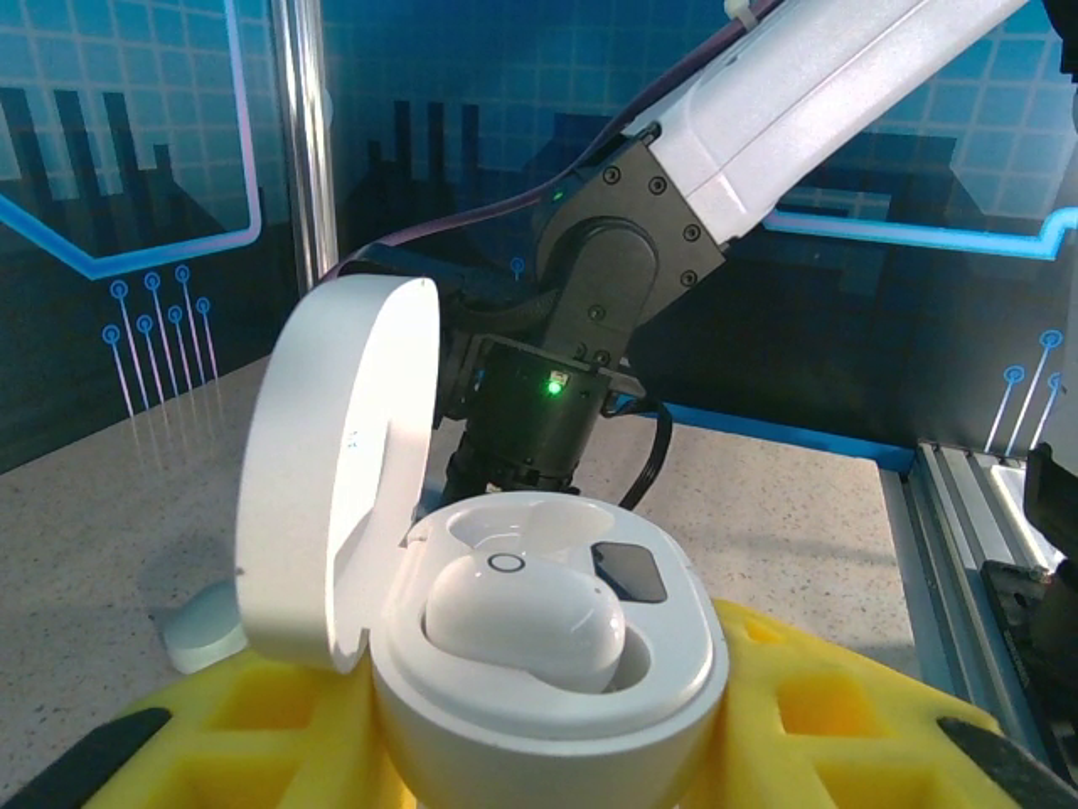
If x runs from the photo's left edge rightward, is the white earbud seen at column 536, row 616's x minus the lid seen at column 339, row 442's x positive?
A. yes B. no
Answer: A
Suppose two grippers wait at opposite side edges of the image. Which one, left or right, has the longer reach to the lid?
A. left B. right
Answer: B
In pixel coordinates where y counts downward from the top row, which of the white earbud seen at column 536, row 616 or the lid has the smaller y value?
A. the lid B. the white earbud
Answer: A
